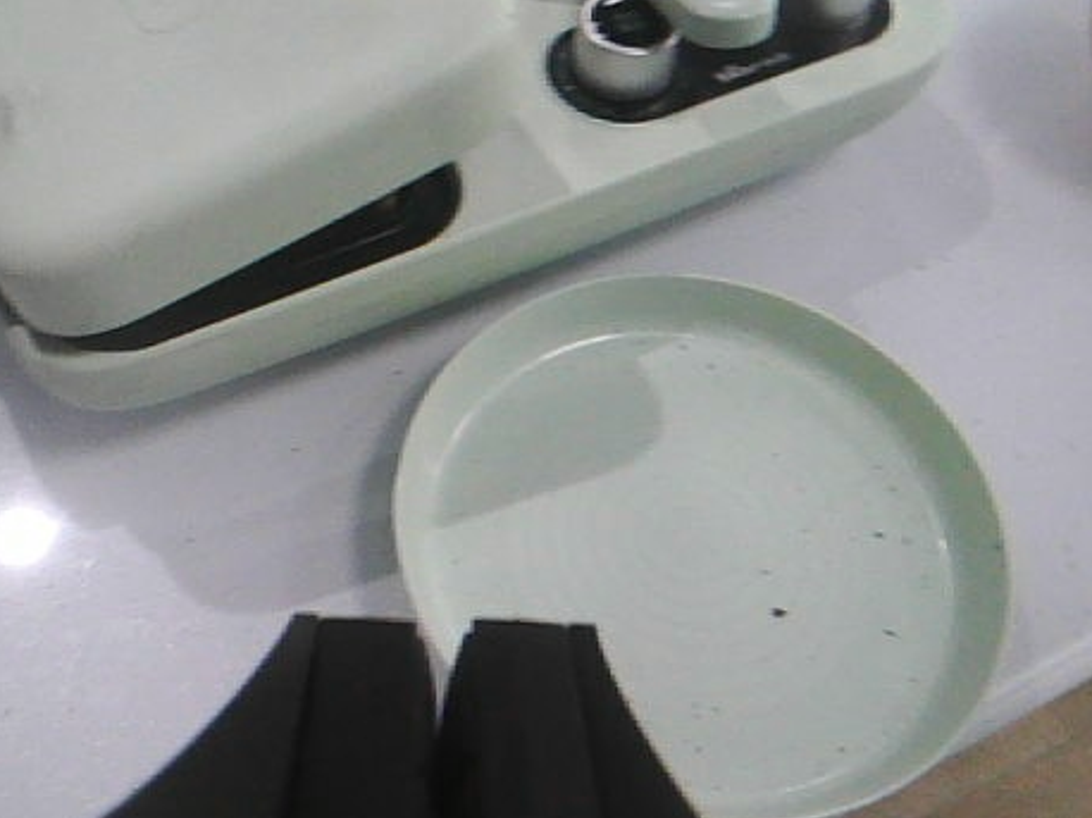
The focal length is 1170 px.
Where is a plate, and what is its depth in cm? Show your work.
Location: (685, 466)
Endpoints: (444, 368), (978, 698)
Apparent size = √((978 − 444)² + (698 − 368)²) = 628 px
Physical size ≈ 18.5 cm
Distance = focal length × physical size ÷ apparent size = 1170 × 18.5 ÷ 628 = 34.5 cm
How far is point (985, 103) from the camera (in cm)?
48.1
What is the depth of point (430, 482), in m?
0.37
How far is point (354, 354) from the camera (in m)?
0.41
